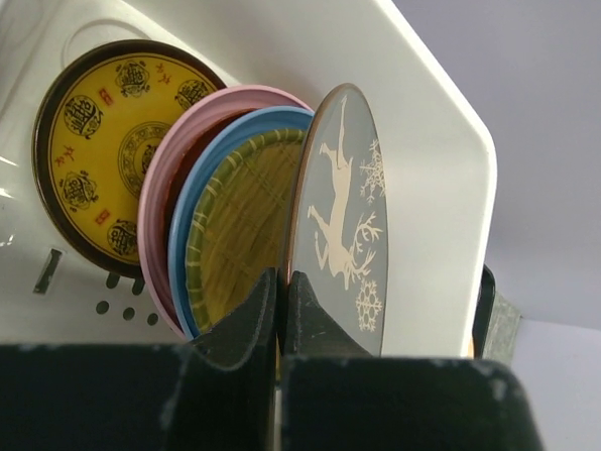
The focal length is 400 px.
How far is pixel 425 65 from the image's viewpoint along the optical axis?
27.1 cm

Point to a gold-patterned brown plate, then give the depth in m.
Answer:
[100,128], 0.236 m

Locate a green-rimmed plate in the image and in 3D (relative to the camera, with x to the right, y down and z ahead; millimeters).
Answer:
(242, 226), at (-38, 1, 258)

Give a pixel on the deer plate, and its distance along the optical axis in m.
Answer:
(341,220), 0.226 m

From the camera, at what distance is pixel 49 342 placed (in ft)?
0.792

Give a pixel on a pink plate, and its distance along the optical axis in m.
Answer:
(169,165), 0.230 m

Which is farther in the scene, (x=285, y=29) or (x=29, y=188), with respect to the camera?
(x=285, y=29)

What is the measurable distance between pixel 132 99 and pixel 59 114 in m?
0.043

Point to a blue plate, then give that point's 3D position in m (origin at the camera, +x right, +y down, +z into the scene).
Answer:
(191, 190), at (-0.060, -0.019, 0.217)

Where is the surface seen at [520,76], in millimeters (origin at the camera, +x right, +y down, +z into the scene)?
(171, -116, 304)

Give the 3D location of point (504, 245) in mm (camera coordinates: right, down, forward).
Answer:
(316, 31, 603)

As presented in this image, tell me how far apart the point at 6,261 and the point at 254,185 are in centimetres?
15.1

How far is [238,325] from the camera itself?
0.091 m

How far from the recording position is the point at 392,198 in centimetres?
40.6

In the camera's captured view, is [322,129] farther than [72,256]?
No

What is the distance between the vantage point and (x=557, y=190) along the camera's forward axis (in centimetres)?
42.6

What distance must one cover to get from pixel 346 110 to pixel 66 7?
185 millimetres

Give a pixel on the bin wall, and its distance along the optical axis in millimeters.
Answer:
(416, 119), 331 millimeters

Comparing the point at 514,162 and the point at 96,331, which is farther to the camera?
the point at 514,162

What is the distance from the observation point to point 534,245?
22.34 inches

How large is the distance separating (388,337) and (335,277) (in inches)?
6.04

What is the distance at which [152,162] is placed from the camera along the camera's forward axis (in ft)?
0.729

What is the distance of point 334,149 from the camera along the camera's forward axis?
0.205 metres
